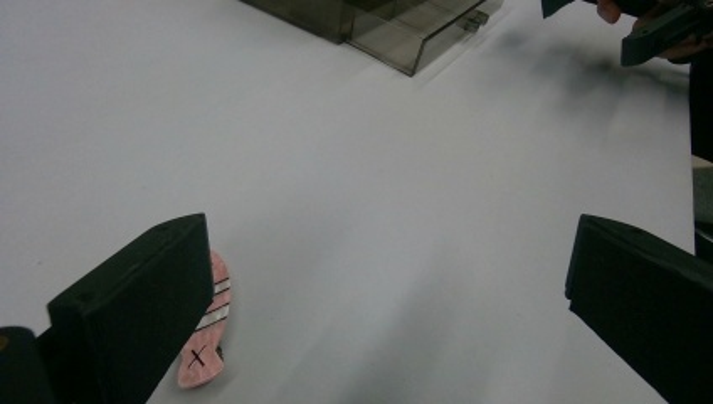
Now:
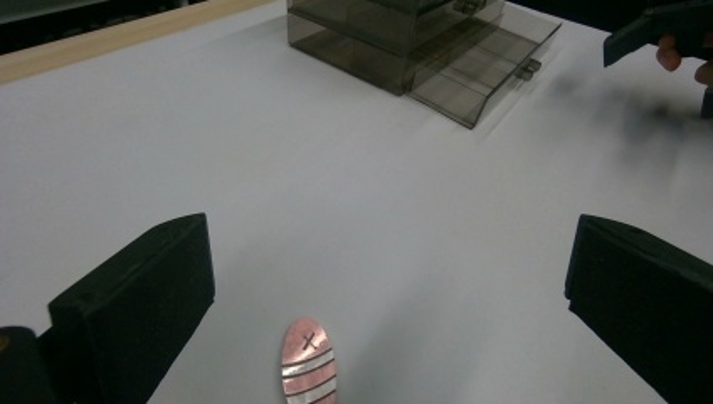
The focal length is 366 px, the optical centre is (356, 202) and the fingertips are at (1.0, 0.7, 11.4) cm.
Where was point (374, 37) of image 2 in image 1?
out of view
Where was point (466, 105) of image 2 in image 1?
[410, 55]
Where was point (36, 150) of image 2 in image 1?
out of view
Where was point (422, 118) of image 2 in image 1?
[362, 67]
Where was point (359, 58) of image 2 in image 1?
[295, 4]
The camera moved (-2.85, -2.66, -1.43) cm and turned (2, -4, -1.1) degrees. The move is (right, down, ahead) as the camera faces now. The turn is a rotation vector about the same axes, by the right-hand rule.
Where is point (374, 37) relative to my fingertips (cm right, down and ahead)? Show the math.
Match in image 1: out of view, so can't triangulate
Estimated depth ≈ 30.0 cm
Right of the camera = (x - centre x) × depth / focal length = (374 - 356) × 30.0 / 366 = 1.5 cm
Down from the camera = (y - centre y) × depth / focal length = (37 - 202) × 30.0 / 366 = -13.5 cm
From the fingertips = (right, down, depth) - fingertips = (1.5, -13.5, 30.0) - (1.0, 0.7, 11.4) = (0.5, -14.2, 18.6) cm
Would the fingertips close on that exact spot? no
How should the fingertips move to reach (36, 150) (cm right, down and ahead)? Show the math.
Match in image 1: out of view, so can't triangulate
Estimated depth ≈ 23.4 cm
Right of the camera ≈ -20.7 cm
Down from the camera ≈ -3.3 cm
From the fingertips = (right, down, depth) - fingertips = (-20.7, -3.3, 23.4) - (1.0, 0.7, 11.4) = (-21.7, -4.0, 12.0) cm
Would the fingertips close on that exact spot? no
